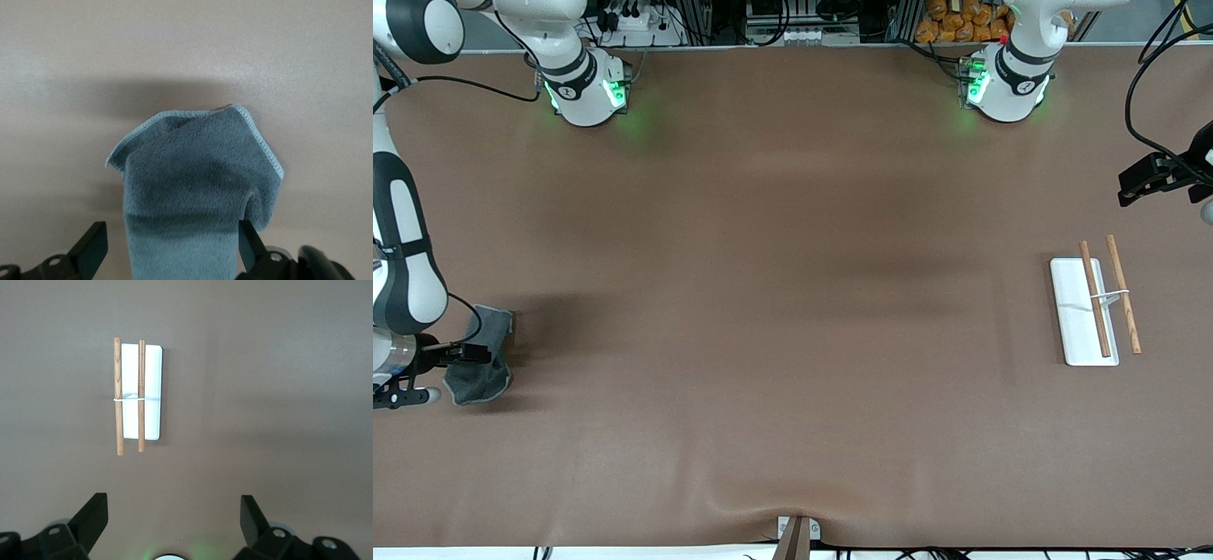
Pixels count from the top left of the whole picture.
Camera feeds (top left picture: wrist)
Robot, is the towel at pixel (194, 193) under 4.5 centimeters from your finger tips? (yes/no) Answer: Yes.
